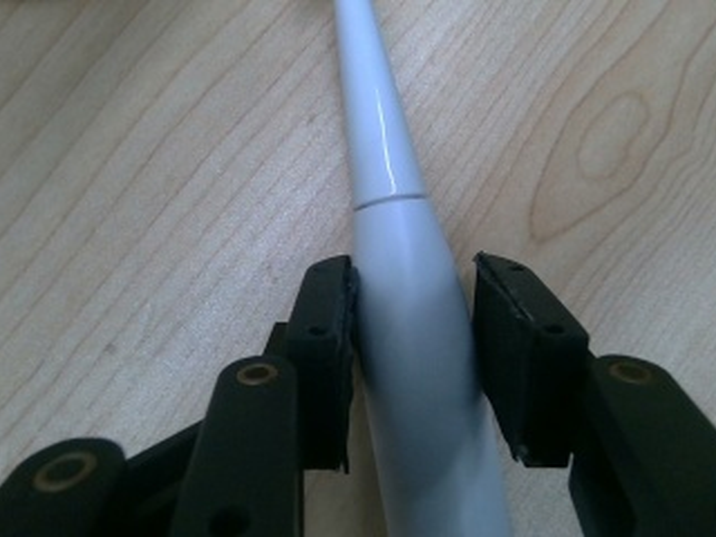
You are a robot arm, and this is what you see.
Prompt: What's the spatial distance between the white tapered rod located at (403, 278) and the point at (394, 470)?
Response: They're about 3.4 centimeters apart.

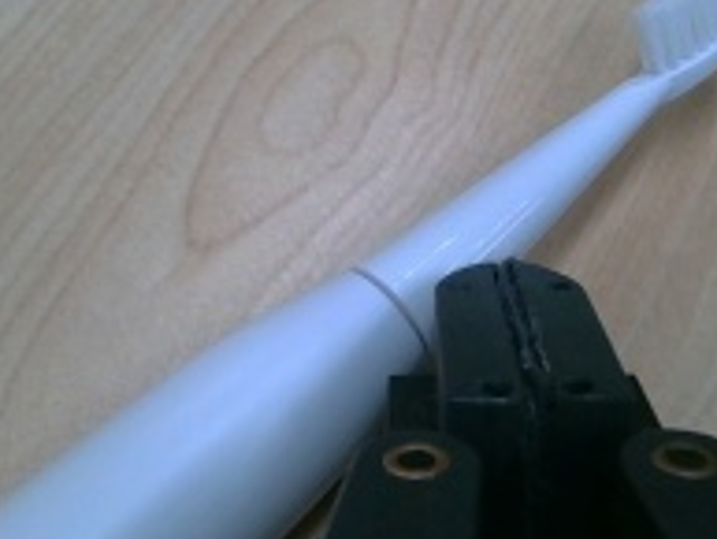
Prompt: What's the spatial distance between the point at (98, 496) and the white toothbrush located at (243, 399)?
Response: They're about 1.7 centimeters apart.

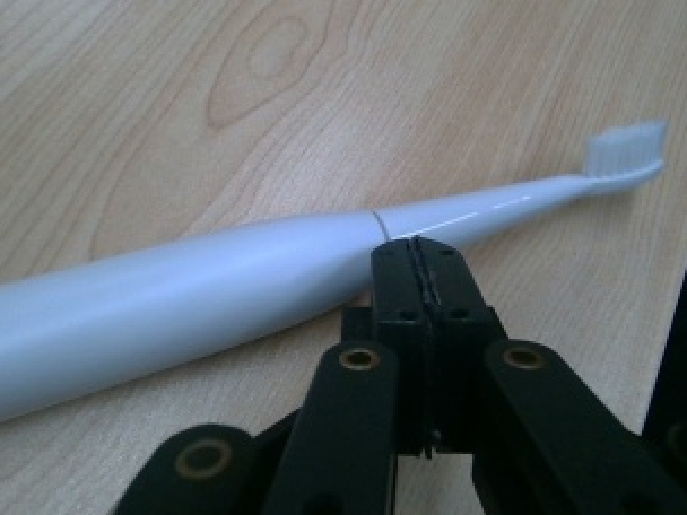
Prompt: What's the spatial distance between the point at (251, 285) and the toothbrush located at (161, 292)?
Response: They're about 1.7 centimeters apart.

